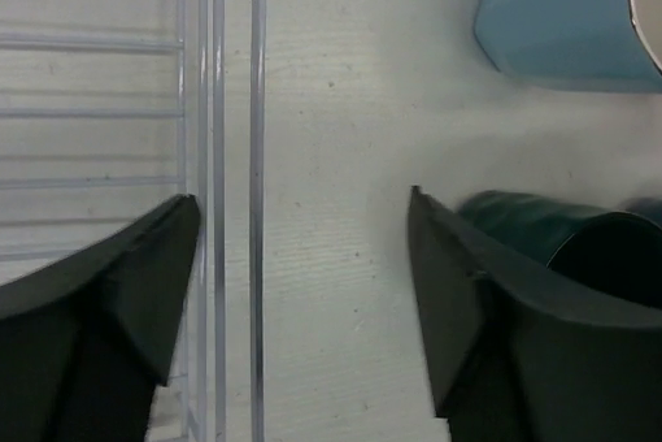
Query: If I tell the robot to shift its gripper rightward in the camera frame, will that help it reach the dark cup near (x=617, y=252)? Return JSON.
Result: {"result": "yes"}
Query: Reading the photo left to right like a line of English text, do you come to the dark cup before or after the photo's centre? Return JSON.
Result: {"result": "after"}
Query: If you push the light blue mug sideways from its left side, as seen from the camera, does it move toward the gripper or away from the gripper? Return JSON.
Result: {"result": "away from the gripper"}
